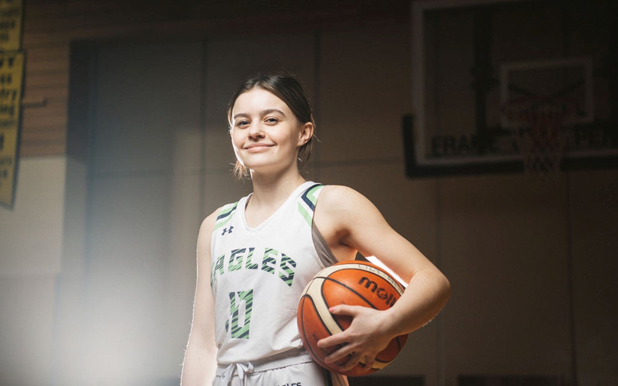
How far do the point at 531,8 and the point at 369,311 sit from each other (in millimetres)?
4556

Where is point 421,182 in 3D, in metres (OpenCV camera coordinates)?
(0.91, -0.08, 5.28)

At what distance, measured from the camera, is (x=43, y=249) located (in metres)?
5.65

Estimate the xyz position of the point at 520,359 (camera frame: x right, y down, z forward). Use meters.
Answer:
(1.56, 1.24, 4.85)

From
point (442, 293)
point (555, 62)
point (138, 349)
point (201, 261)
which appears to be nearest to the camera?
point (442, 293)

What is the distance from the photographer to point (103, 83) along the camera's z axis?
6145mm

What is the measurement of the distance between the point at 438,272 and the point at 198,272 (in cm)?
68

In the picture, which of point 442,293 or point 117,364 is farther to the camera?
point 117,364

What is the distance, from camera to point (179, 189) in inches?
227

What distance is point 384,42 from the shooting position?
5555 mm

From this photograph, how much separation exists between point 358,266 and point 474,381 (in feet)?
12.2

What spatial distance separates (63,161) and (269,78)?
4556 millimetres

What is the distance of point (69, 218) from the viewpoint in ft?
18.9

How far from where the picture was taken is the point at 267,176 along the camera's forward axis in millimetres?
1703

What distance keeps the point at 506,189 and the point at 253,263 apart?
391 cm

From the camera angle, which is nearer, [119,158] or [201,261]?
[201,261]

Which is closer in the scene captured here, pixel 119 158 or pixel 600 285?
pixel 600 285

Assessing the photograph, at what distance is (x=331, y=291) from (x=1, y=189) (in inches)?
203

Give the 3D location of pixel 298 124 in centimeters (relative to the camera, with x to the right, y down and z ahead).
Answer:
(-3, -18, 172)

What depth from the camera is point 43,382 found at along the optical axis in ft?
17.9

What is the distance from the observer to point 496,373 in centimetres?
486

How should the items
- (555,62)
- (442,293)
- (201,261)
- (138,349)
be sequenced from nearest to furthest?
(442,293) → (201,261) → (555,62) → (138,349)

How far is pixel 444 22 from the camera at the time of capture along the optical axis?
17.8 ft
